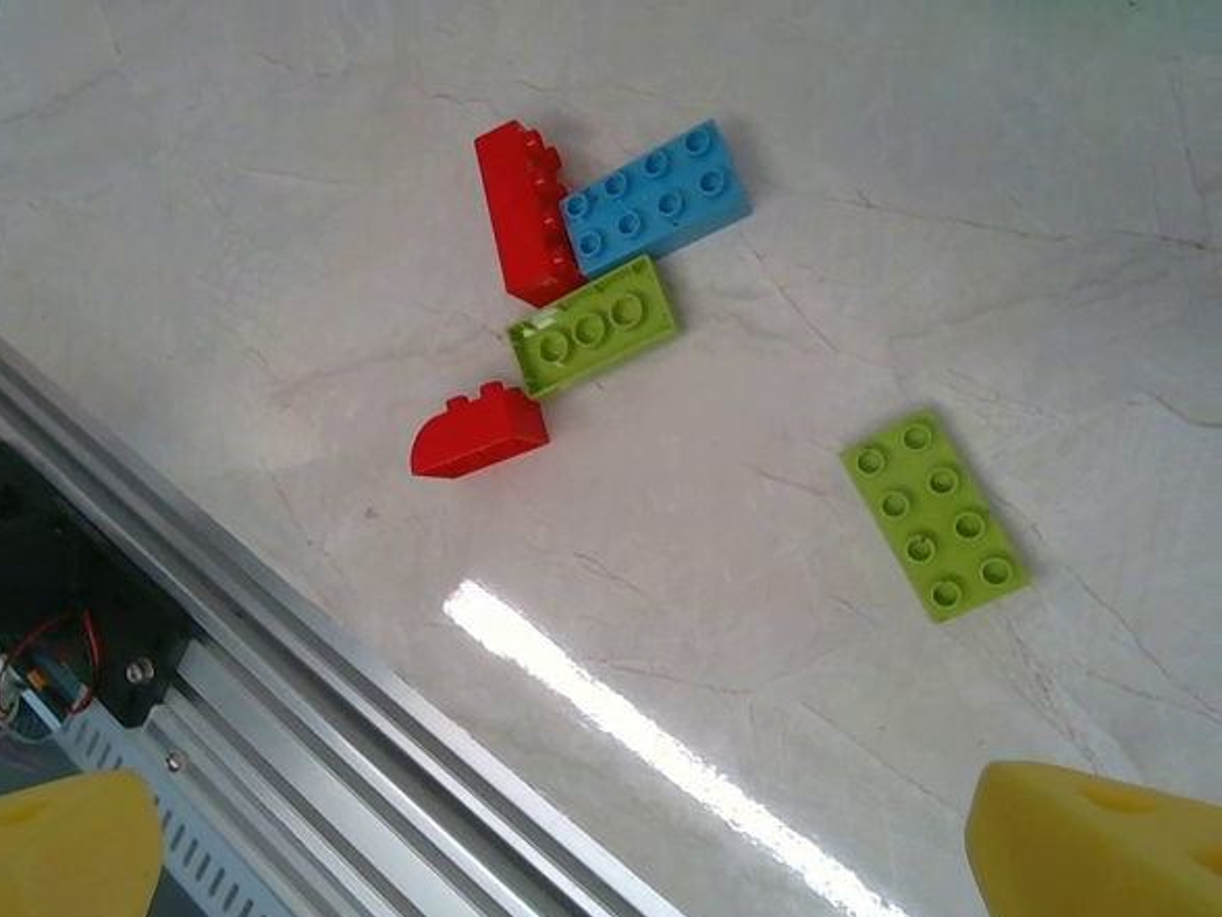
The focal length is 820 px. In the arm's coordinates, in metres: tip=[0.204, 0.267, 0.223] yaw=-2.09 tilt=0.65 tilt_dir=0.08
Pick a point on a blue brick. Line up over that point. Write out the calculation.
Blue brick: pixel (655, 200)
Going straight down, the gripper lands at: (798, 634)
Gap right in the picture ≈ -0.042 m
Gap up in the picture ≈ 0.156 m
Picture right, in the arm's axes = (cos(yaw), sin(yaw)) = (cos(-2.09), sin(-2.09)) = (-0.496, -0.868)
Picture up, in the arm's axes = (-sin(yaw), cos(yaw)) = (0.868, -0.496)
Move = gap right * picture right + gap up * picture up = -0.042 * (-0.496, -0.868) + 0.156 * (0.868, -0.496) = (0.156, -0.041) m
New position = tip + move = (0.204, 0.267) + (0.156, -0.041) = (0.360, 0.226) m
Length of the move = sqrt(0.156^2 + (-0.041)^2) = 0.161 m
Lined up before moving (within 0.02 m)? 0.161 >= 0.02, so no
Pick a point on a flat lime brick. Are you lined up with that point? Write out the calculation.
Flat lime brick: pixel (938, 516)
Going straight down, the gripper lands at: (798, 634)
Gap right in the picture ≈ 0.046 m
Gap up in the picture ≈ 0.040 m
Picture right, in the arm's axes = (cos(yaw), sin(yaw)) = (cos(-2.09), sin(-2.09)) = (-0.496, -0.868)
Picture up, in the arm's axes = (-sin(yaw), cos(yaw)) = (0.868, -0.496)
Move = gap right * picture right + gap up * picture up = 0.046 * (-0.496, -0.868) + 0.040 * (0.868, -0.496) = (0.012, -0.060) m
New position = tip + move = (0.204, 0.267) + (0.012, -0.060) = (0.216, 0.207) m
Length of the move = sqrt(0.012^2 + (-0.060)^2) = 0.061 m
Lined up (within 0.02 m)? 0.061 >= 0.02, so no
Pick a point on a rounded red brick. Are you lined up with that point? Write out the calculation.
Rounded red brick: pixel (481, 431)
Going straight down, the gripper lands at: (798, 634)
Gap right in the picture ≈ -0.110 m
Gap up in the picture ≈ 0.077 m
Picture right, in the arm's axes = (cos(yaw), sin(yaw)) = (cos(-2.09), sin(-2.09)) = (-0.496, -0.868)
Picture up, in the arm's axes = (-sin(yaw), cos(yaw)) = (0.868, -0.496)
Move = gap right * picture right + gap up * picture up = -0.110 * (-0.496, -0.868) + 0.077 * (0.868, -0.496) = (0.121, 0.057) m
New position = tip + move = (0.204, 0.267) + (0.121, 0.057) = (0.325, 0.324) m
Length of the move = sqrt(0.121^2 + 0.057^2) = 0.134 m
Lined up (within 0.02 m)? 0.134 >= 0.02, so no
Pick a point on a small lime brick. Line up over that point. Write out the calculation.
Small lime brick: pixel (595, 333)
Going straight down, the gripper lands at: (798, 634)
Gap right in the picture ≈ -0.071 m
Gap up in the picture ≈ 0.115 m
Picture right, in the arm's axes = (cos(yaw), sin(yaw)) = (cos(-2.09), sin(-2.09)) = (-0.496, -0.868)
Picture up, in the arm's axes = (-sin(yaw), cos(yaw)) = (0.868, -0.496)
Move = gap right * picture right + gap up * picture up = -0.071 * (-0.496, -0.868) + 0.115 * (0.868, -0.496) = (0.135, 0.005) m
New position = tip + move = (0.204, 0.267) + (0.135, 0.005) = (0.339, 0.272) m
Length of the move = sqrt(0.135^2 + 0.005^2) = 0.135 m
Lined up before moving (within 0.02 m)? 0.135 >= 0.02, so no
